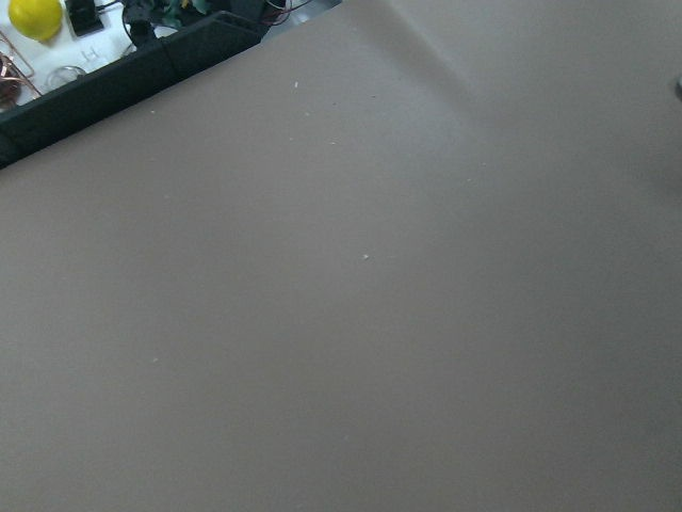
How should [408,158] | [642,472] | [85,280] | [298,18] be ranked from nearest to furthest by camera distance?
[642,472] → [85,280] → [408,158] → [298,18]

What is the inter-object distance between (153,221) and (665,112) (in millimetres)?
545

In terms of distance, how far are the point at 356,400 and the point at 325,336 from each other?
6.1 centimetres

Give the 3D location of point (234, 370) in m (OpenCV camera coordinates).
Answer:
(-0.093, 0.097, 0.432)

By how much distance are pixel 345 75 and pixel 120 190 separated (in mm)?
268

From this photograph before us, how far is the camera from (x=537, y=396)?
0.423 metres

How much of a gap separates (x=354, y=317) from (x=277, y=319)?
2.74 inches

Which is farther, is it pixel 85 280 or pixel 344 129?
pixel 344 129

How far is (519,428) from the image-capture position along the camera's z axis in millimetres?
413

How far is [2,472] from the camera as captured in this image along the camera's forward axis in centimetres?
40.2

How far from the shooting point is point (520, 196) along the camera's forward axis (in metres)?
0.493

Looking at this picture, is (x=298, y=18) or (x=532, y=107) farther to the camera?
(x=298, y=18)

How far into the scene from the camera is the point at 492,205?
19.29 inches

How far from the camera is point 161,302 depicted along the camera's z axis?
0.455 m

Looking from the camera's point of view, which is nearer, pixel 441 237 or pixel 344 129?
pixel 441 237

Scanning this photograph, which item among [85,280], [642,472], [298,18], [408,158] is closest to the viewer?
[642,472]

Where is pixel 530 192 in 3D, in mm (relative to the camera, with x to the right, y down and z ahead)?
(188, -66, 495)

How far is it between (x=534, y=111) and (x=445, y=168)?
0.122 m

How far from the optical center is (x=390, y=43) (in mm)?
566

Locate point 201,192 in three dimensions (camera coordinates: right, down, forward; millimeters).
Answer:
(-140, -66, 497)

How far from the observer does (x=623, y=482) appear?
0.399 metres

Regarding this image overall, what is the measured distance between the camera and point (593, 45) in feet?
1.846

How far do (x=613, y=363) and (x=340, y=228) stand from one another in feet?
0.892
